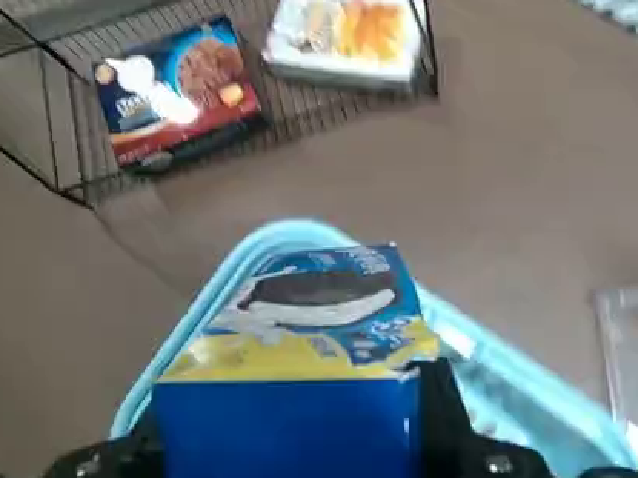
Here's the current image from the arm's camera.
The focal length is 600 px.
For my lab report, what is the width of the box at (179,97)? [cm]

15.3 cm.

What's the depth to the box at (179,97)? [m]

0.603 m.

